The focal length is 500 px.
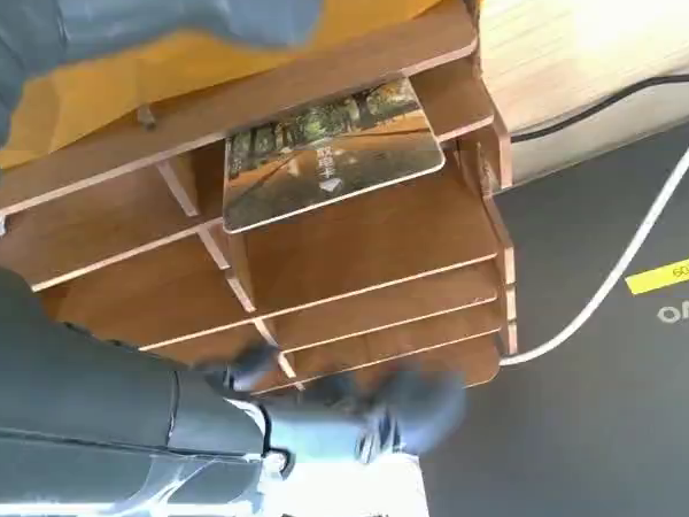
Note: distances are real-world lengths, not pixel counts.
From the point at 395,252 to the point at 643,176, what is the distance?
8.81 inches

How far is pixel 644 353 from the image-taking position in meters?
0.267

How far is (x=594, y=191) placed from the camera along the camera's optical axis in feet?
1.103

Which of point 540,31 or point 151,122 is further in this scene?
point 540,31

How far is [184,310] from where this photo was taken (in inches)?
7.95

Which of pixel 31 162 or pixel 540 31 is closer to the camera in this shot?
pixel 31 162

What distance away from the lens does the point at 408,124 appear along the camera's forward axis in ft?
0.404

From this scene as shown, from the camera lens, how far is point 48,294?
21.2 cm

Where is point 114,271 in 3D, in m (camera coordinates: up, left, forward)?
(-0.006, 0.101, 0.214)

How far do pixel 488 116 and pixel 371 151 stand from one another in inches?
1.88

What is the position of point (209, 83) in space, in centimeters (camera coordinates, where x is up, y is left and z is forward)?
(5.1, 3.9, 14.4)

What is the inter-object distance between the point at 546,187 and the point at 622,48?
110 millimetres

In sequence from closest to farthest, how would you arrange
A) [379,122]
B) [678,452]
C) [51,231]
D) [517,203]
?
[379,122], [51,231], [678,452], [517,203]

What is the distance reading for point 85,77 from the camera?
143 millimetres

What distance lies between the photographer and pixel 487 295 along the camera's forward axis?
0.684 ft

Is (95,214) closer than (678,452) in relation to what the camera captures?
Yes

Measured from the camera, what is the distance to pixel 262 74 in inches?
5.69

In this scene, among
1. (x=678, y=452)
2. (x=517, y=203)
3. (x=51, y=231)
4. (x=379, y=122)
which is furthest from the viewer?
(x=517, y=203)

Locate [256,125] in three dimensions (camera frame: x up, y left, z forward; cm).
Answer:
(3.7, 2.5, 14.0)

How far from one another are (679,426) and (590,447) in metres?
0.042

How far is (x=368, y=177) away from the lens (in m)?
0.114

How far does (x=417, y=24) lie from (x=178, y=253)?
0.439ft

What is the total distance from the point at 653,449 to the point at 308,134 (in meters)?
0.234
